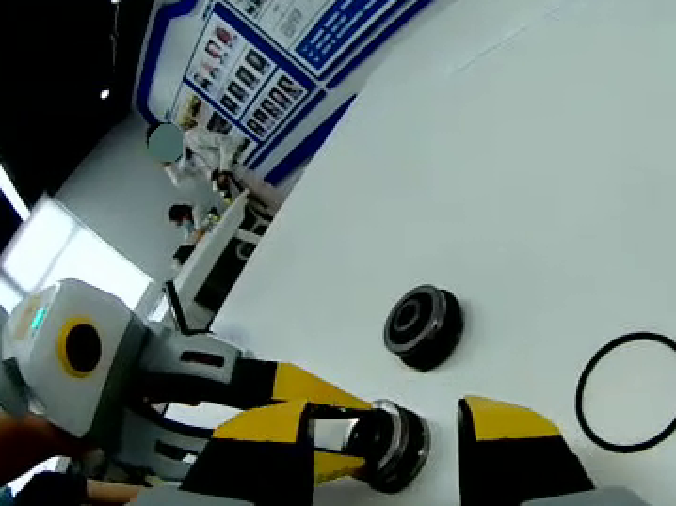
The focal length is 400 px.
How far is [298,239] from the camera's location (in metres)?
0.570

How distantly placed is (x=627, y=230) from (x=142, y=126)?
16.129 feet

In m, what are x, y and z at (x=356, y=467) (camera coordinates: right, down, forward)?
(0.006, 0.095, 0.157)

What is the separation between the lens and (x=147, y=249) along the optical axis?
3.971m

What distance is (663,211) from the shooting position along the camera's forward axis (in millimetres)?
124

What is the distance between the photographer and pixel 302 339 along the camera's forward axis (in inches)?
13.73

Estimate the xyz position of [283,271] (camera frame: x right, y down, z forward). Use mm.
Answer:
(-74, 26, 536)

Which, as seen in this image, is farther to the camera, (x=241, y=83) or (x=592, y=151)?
(x=241, y=83)

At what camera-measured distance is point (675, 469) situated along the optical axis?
0.235 feet

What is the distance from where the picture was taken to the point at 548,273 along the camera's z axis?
165mm

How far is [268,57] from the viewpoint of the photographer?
2.771m

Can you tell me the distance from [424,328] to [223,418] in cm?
29.9

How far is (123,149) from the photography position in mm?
4005

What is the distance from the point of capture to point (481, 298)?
196 mm

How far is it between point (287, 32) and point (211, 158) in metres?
1.068

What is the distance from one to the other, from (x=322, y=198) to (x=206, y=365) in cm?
43.9

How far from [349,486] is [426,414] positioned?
0.199ft

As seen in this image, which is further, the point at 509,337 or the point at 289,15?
the point at 289,15

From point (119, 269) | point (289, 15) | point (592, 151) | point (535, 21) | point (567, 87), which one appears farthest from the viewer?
point (119, 269)

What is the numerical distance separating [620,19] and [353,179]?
0.385 meters

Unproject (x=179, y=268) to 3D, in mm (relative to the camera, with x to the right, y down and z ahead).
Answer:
(-1302, 142, 3099)

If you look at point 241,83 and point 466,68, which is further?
point 241,83

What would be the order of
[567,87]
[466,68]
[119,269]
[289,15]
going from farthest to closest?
[119,269]
[289,15]
[466,68]
[567,87]
